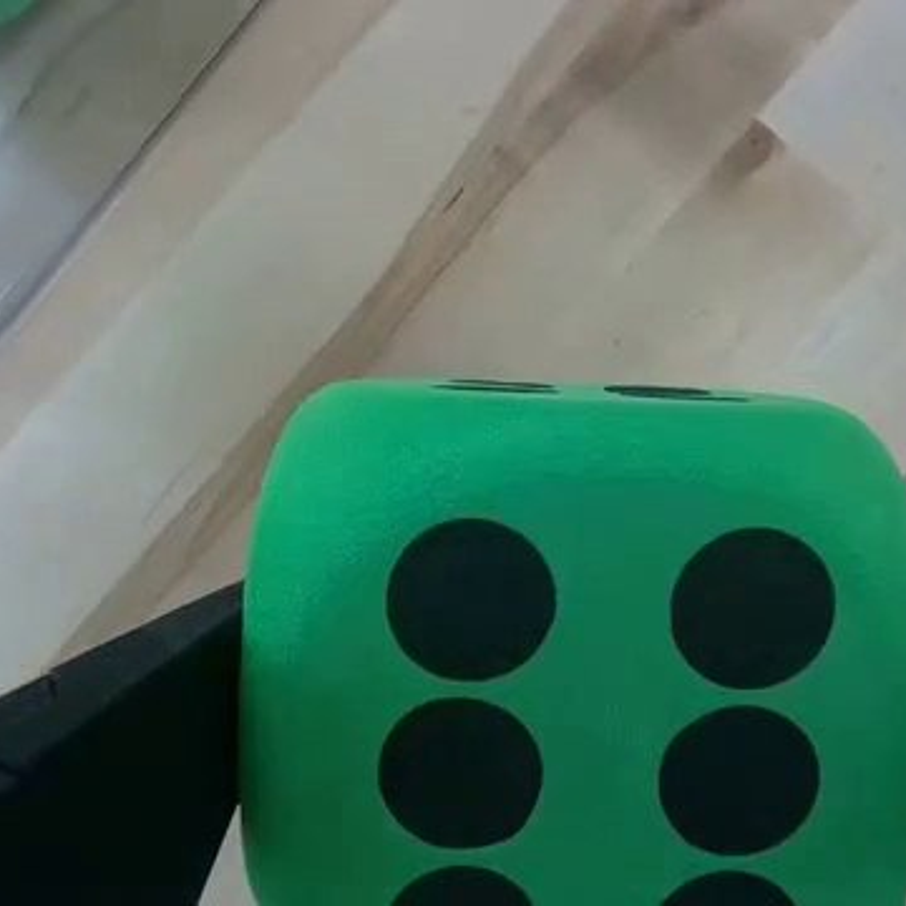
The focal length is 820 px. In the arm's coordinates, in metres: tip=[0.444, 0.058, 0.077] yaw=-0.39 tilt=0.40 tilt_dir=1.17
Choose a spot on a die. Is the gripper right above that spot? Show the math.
Die: pixel (590, 650)
Where the gripper would land: (585, 603)
Error right in the image: about -0.002 m
Error up in the image: about -0.001 m
Image right, in the arm's axes = (cos(yaw), sin(yaw)) = (cos(-0.39), sin(-0.39)) = (0.925, -0.380)
Image up, in the arm's axes = (-sin(yaw), cos(yaw)) = (0.380, 0.925)
Move = error right * image right + error up * image up = -0.002 * (0.925, -0.380) + (-0.001) * (0.380, 0.925) = (-0.002, 0.000) m
New position = tip + move = (0.444, 0.058) + (-0.002, 0.000) = (0.442, 0.058) m
Distance to move = sqrt((-0.002)^2 + 0.000^2) = 0.002 m
Lined up (within 0.02 m)? 0.002 < 0.02, so yes
